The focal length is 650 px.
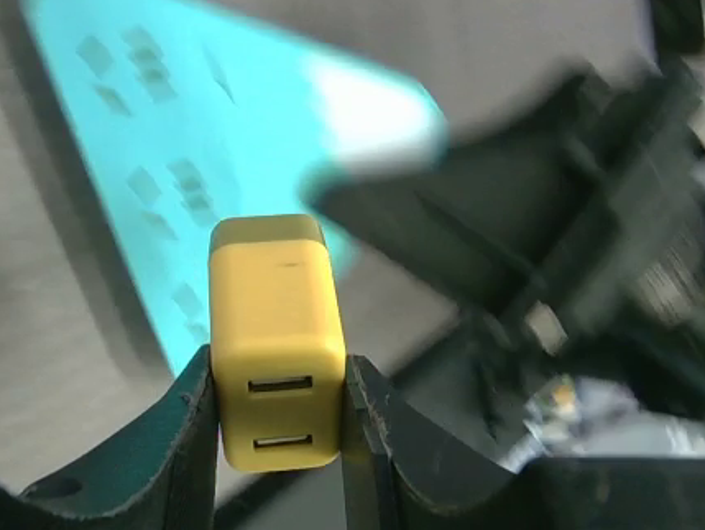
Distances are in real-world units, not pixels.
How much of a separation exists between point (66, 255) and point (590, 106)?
7.31 inches

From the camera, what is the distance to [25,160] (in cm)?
20.5

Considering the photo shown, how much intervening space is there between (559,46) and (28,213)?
0.410 m

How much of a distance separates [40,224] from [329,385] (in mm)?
136

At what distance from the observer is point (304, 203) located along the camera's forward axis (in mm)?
216

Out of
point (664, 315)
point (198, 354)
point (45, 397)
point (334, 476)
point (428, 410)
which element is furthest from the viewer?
point (428, 410)

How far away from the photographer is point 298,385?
127 millimetres

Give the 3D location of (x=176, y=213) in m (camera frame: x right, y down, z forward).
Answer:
(-0.058, -0.017, 0.211)

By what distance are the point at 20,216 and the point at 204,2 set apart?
4.47 inches

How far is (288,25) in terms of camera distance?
29.0 cm

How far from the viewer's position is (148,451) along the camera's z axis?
8.4 centimetres

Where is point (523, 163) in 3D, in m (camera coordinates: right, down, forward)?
(0.055, -0.033, 0.216)

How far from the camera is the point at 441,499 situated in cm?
6.6

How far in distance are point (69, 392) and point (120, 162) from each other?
8.4 centimetres

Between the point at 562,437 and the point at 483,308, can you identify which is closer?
the point at 483,308

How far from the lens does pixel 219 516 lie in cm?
27.4

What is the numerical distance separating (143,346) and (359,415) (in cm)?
16.1

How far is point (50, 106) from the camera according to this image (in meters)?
0.211

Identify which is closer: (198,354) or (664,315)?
(198,354)

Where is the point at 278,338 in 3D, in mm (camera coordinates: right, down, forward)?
(-14, 14, 123)

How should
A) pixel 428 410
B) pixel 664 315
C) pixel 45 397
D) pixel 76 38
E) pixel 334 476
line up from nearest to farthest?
pixel 76 38, pixel 45 397, pixel 664 315, pixel 334 476, pixel 428 410

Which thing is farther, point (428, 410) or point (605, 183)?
point (428, 410)

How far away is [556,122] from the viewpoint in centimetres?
23.1
